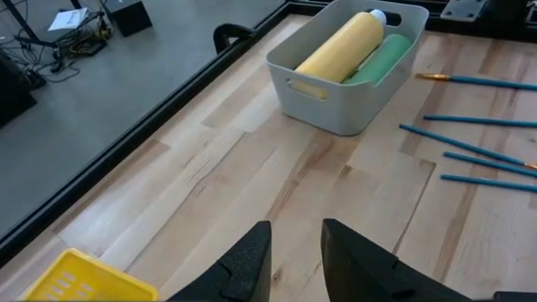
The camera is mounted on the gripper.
The yellow bottle near 343,45 - right of the hand or not? Format: JSON
Answer: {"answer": true}
What is the Euclidean distance from the gripper fingertips to the green bottle near 388,57 in cm? Format: JSON
Answer: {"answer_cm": 37}
How far must the jaws travel forward to reach the level of the yellow bottle near 343,45 in cm? Format: JSON
Answer: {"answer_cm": 33}
up or down in the cam view to aim at the yellow bottle near 343,45
Format: JSON
Answer: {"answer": "up"}
